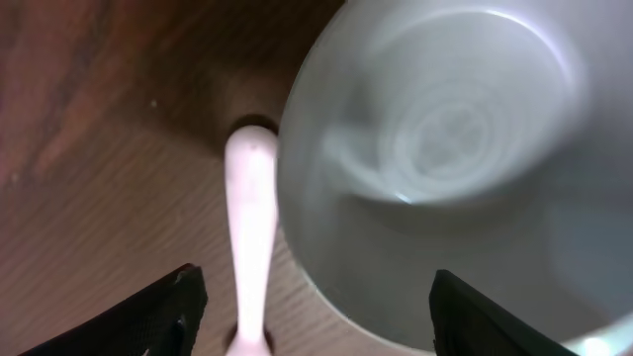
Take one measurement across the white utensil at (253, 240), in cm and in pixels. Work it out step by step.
True span: about 1.8 cm
Edges: (231, 241), (273, 240)
Apparent span = sqrt((273 - 231)^2 + (241 - 240)^2) = 42 px
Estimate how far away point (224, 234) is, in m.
0.143
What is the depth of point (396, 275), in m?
0.115
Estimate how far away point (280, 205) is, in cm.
8.5
